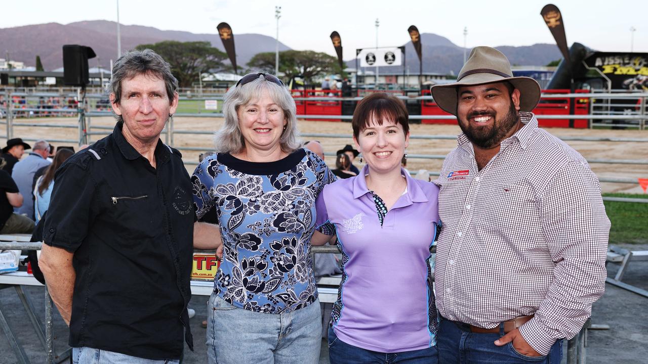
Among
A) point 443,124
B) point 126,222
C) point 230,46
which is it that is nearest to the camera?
point 126,222

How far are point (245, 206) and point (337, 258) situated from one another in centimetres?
342

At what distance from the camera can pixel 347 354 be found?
2271 mm

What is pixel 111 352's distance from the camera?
202 cm

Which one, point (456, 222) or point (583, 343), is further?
point (583, 343)

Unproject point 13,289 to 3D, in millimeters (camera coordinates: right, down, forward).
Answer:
(-3394, 1183, 6062)

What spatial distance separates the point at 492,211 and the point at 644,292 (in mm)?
4464

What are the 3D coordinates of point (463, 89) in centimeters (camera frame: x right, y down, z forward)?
(63, -42, 249)

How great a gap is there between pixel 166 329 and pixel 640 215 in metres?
9.85

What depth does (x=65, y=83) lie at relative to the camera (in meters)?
13.3

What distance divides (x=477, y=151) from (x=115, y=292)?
63.5 inches

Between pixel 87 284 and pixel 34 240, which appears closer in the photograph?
pixel 87 284

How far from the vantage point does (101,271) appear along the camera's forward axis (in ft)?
6.59

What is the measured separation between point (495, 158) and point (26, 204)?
24.8 ft

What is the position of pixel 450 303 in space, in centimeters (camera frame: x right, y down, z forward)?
(53, 51, 234)

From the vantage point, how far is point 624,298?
18.7 ft

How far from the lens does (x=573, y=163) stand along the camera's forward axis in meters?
2.13

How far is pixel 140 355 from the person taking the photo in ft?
6.72

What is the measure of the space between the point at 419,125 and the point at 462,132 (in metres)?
23.6

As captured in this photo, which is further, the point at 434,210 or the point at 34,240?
the point at 34,240

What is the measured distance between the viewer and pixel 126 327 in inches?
80.0

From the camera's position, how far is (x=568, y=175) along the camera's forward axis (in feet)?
6.93

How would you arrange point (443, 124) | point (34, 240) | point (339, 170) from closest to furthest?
point (34, 240), point (339, 170), point (443, 124)
